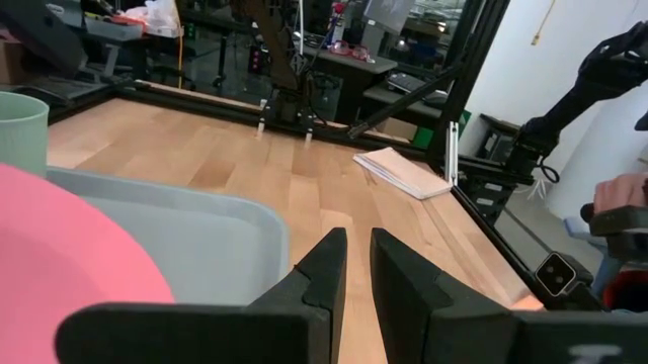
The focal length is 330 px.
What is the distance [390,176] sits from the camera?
0.66m

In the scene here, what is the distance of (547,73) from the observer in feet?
8.66

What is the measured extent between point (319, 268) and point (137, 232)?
1.122ft

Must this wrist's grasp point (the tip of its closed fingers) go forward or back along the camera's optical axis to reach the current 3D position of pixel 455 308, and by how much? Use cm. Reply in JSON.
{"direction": "back", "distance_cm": 5.3}

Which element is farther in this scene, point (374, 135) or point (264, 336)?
point (374, 135)

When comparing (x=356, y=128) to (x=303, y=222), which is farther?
(x=356, y=128)

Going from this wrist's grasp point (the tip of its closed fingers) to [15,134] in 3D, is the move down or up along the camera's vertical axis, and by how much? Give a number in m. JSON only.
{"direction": "up", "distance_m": 0.063}

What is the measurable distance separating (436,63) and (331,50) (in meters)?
3.02

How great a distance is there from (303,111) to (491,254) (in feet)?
1.59

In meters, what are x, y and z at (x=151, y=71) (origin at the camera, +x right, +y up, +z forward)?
(-1.216, 0.791, 2.251)

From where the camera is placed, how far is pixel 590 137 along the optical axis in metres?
2.70

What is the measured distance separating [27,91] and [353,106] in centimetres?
95.7

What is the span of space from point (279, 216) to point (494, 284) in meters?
0.29

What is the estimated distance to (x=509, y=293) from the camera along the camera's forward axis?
41.7 cm

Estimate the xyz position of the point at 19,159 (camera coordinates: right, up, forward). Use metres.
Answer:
(-0.279, 0.024, 0.295)

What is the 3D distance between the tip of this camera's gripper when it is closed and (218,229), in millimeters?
314

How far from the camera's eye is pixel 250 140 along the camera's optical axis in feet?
2.21

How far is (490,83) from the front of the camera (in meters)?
2.81

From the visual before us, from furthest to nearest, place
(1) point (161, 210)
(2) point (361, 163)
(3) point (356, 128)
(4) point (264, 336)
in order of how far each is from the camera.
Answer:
(3) point (356, 128)
(2) point (361, 163)
(1) point (161, 210)
(4) point (264, 336)

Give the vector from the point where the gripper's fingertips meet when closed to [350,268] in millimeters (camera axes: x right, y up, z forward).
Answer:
(18, -80, 279)

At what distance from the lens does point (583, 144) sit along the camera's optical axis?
275.2cm

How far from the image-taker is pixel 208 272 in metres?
0.32

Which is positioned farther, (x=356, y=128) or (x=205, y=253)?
(x=356, y=128)

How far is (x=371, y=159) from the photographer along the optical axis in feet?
2.35

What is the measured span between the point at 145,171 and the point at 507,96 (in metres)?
3.05

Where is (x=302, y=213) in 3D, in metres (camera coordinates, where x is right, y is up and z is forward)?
(-0.035, -0.041, 0.468)

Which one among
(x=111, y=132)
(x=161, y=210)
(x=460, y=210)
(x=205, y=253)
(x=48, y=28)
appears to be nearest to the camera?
(x=48, y=28)
